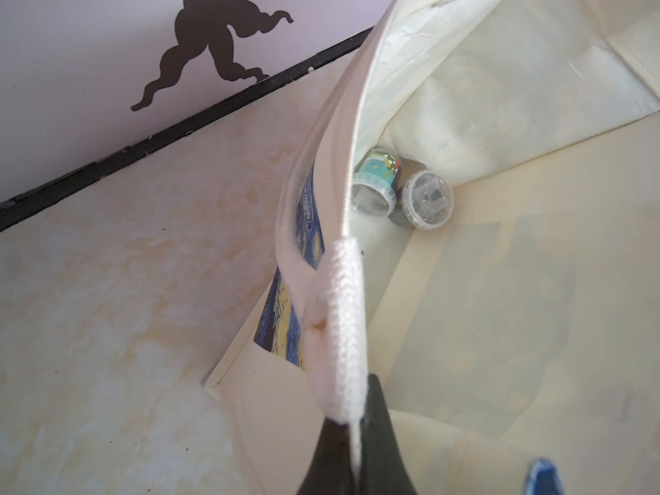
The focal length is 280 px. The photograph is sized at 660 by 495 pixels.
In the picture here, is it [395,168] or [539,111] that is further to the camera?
[395,168]

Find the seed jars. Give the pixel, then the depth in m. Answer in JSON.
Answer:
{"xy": [425, 198], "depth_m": 0.342}

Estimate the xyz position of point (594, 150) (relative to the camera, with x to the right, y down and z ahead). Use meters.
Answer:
(0.236, -0.081, 0.232)

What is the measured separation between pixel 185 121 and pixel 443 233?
15.08 inches

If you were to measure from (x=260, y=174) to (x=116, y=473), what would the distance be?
12.72 inches

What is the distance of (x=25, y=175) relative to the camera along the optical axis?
340 millimetres

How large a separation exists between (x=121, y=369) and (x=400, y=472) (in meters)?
0.34

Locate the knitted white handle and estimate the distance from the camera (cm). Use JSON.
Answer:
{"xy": [341, 327], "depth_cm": 7.2}

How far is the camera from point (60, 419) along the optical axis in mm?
287

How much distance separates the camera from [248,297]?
0.34 metres

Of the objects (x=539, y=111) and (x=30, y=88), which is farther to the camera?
(x=30, y=88)

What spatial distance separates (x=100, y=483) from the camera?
27.8cm

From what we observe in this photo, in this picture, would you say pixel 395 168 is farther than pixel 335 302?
Yes

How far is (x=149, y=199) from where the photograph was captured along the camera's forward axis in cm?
36.0

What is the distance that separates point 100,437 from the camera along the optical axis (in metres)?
0.29

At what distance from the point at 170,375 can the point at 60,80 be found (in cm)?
30.2

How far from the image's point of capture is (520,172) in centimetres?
29.2

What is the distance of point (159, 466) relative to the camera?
286 mm

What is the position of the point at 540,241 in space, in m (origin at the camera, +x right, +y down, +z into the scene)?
(0.207, -0.006, 0.262)
